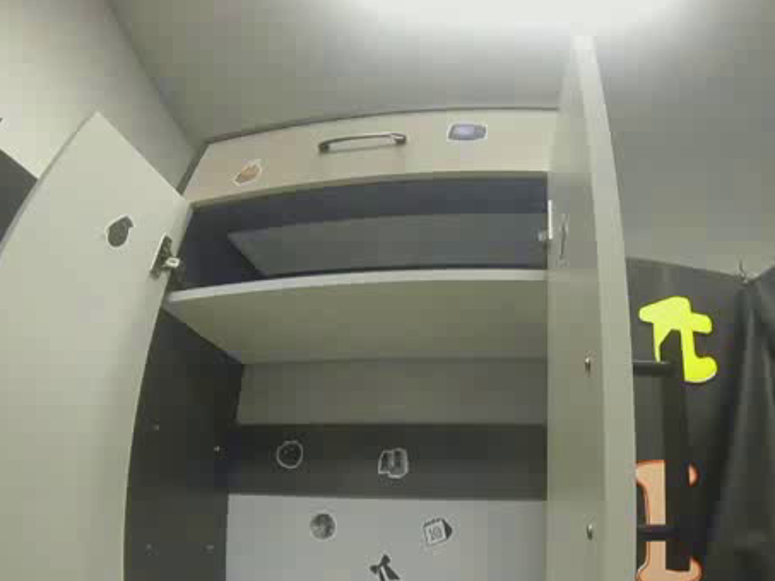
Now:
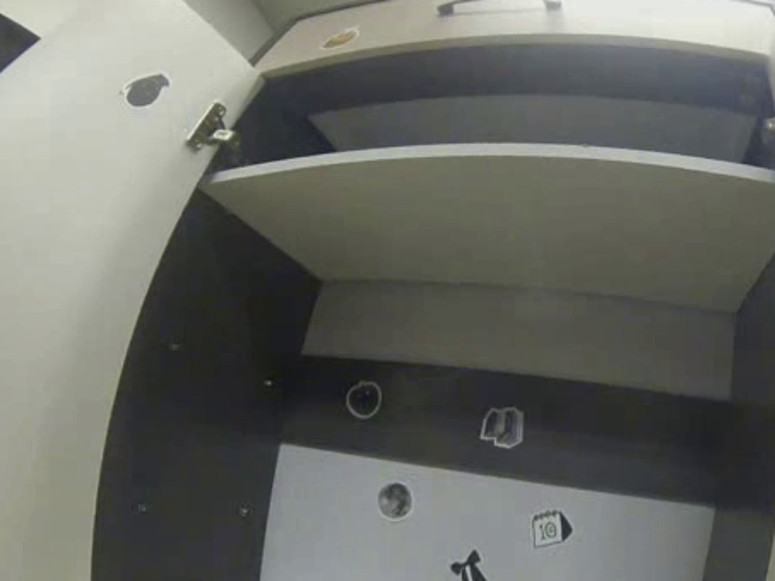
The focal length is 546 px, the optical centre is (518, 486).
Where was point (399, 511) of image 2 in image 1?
[326, 533]
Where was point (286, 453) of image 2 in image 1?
[234, 501]
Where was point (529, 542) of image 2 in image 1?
[423, 543]
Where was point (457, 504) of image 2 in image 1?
[368, 523]
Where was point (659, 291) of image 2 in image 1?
[492, 352]
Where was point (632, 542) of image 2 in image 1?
[496, 533]
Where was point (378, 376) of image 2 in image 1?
[298, 436]
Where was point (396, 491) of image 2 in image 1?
[322, 519]
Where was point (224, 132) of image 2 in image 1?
[173, 260]
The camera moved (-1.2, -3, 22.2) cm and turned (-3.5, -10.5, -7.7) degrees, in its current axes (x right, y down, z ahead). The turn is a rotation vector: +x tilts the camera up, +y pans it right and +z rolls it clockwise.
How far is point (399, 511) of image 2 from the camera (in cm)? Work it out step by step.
In image 1: (326, 533)
Lens distortion: too large to triangulate
Depth ≈ 57.8 cm
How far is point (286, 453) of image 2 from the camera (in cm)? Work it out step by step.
In image 1: (234, 501)
Lens distortion: too large to triangulate
Depth ≈ 60.1 cm
